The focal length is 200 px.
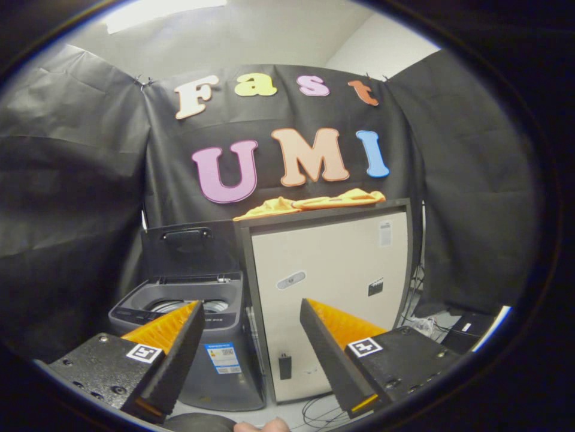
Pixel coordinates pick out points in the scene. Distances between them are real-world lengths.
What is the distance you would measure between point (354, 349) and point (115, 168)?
3.036 feet

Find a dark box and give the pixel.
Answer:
[471,329]

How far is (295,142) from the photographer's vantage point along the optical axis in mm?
939

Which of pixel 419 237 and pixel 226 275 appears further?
pixel 419 237

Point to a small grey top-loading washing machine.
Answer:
(202, 351)

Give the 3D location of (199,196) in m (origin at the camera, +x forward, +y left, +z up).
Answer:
(0.863, 0.416, 0.111)

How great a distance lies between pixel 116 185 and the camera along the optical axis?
0.562 m

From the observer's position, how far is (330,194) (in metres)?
0.964

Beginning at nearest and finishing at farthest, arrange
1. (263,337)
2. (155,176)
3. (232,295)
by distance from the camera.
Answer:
(263,337), (232,295), (155,176)

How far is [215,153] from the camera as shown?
872 mm

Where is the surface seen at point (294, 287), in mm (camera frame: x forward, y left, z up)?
(329, -17, -145)

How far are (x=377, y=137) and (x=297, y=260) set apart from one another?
1.018m

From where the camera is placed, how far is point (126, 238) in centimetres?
59.8

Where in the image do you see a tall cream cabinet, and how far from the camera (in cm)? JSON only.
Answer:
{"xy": [330, 264], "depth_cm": 33.8}

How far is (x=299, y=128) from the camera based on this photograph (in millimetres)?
956

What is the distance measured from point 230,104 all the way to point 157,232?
85.9 cm

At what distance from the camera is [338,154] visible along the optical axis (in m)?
0.963

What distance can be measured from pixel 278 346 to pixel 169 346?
14.01 inches

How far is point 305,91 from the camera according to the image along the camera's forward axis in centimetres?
98.8

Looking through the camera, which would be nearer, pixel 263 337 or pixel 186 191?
pixel 263 337

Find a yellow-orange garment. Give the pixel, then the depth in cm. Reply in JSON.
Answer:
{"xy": [310, 202], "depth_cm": 36.1}
